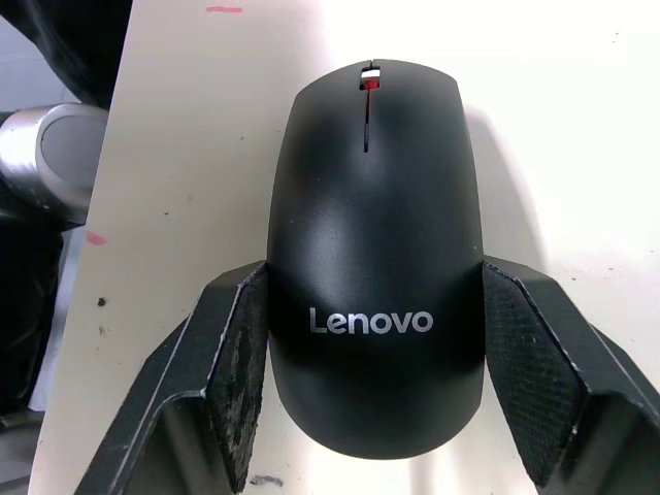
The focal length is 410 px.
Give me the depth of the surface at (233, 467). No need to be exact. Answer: 0.06 metres from the camera.
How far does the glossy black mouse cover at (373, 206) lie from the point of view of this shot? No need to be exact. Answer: 0.09 metres.
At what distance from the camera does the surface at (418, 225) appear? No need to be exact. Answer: The depth is 0.09 metres.
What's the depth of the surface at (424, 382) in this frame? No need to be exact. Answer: The depth is 0.08 metres.
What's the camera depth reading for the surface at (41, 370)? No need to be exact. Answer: Roughly 0.29 metres from the viewpoint.
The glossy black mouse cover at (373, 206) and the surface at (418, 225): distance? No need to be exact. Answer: approx 0.01 metres
